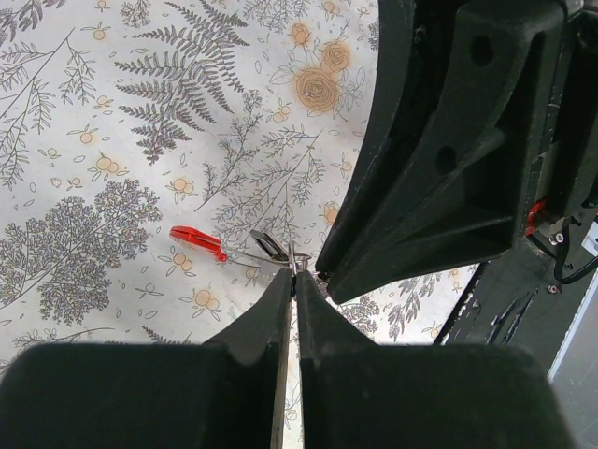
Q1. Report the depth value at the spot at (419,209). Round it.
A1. 12 cm

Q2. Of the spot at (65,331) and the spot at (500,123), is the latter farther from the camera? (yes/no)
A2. no

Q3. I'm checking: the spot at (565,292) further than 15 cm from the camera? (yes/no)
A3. yes

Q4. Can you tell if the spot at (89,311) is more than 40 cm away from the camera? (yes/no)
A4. no

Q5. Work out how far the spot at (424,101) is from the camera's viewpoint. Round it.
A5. 13 cm

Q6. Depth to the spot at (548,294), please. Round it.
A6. 38 cm

